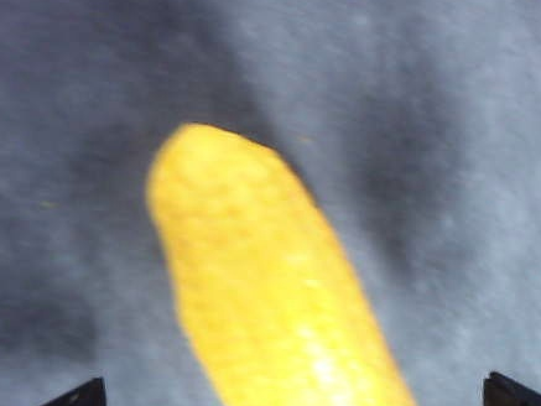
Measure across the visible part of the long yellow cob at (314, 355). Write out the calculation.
Real size ≈ 4.2 cm
Edge pixels: (222, 402), (377, 324)
Size in the image = √((377 − 222)² + (402 − 324)²) = 174 px
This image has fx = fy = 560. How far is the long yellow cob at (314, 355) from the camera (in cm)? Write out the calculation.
Distance from the camera = focal length × real size / size in the image = 560 × 4.2 / 174 = 13.5 cm
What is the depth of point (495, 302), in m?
0.179
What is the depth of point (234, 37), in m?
0.148
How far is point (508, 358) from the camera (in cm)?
18.2
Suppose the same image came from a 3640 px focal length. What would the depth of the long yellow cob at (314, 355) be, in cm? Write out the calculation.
Distance from the camera = focal length × real size / size in the image = 3640 × 4.2 / 174 = 87.9 cm
